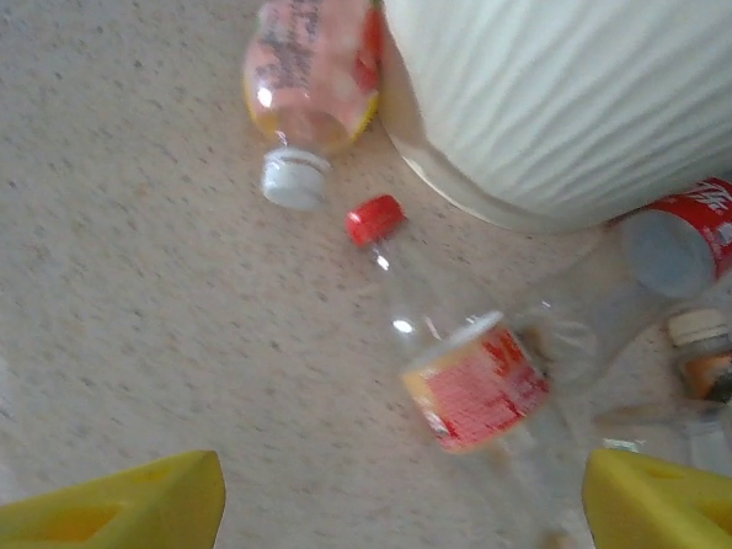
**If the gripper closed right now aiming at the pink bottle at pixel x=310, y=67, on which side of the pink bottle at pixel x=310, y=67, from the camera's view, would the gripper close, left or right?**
right

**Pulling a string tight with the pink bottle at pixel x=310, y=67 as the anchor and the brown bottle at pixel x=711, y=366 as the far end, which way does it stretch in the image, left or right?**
right

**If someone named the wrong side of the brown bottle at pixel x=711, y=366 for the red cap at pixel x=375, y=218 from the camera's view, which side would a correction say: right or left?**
left

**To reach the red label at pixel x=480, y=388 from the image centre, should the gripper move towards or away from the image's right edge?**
towards

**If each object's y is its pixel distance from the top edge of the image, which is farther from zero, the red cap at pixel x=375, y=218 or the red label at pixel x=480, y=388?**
the red label

